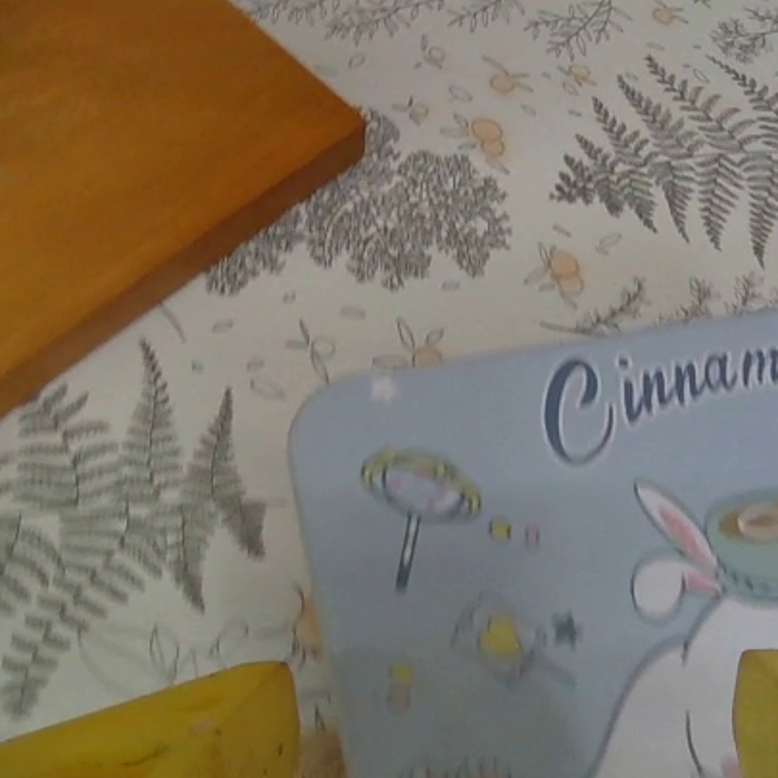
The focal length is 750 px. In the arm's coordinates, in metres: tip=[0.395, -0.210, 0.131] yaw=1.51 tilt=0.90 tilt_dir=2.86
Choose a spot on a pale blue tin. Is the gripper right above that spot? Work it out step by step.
Pale blue tin: pixel (652, 534)
Going straight down, the gripper lands at: (460, 710)
Error right in the picture ≈ 0.038 m
Error up in the picture ≈ 0.031 m
Picture right, in the arm's axes = (cos(yaw), sin(yaw)) = (cos(1.51), sin(1.51)) = (0.061, 0.998)
Picture up, in the arm's axes = (-sin(yaw), cos(yaw)) = (-0.998, 0.061)
Move = error right × picture right + error up × picture up = 0.038 × (0.061, 0.998) + 0.031 × (-0.998, 0.061) = (-0.029, 0.040) m
Goal = tip + move = (0.395, -0.210) + (-0.029, 0.040) = (0.366, -0.170) m
Distance to move = √((-0.029)² + 0.040²) = 0.049 m
Lined up (within 0.02 m)? 0.049 ≥ 0.02, so no
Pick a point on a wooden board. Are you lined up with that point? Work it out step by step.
Wooden board: pixel (72, 148)
Going straight down, the gripper lands at: (460, 710)
Error right in the picture ≈ -0.103 m
Error up in the picture ≈ 0.151 m
Picture right, in the arm's axes = (cos(yaw), sin(yaw)) = (cos(1.51), sin(1.51)) = (0.061, 0.998)
Picture up, in the arm's axes = (-sin(yaw), cos(yaw)) = (-0.998, 0.061)
Move = error right × picture right + error up × picture up = -0.103 × (0.061, 0.998) + 0.151 × (-0.998, 0.061) = (-0.157, -0.094) m
Goal = tip + move = (0.395, -0.210) + (-0.157, -0.094) = (0.238, -0.304) m
Distance to move = √((-0.157)² + (-0.094)²) = 0.183 m
Lined up (within 0.02 m)? 0.183 ≥ 0.02, so no
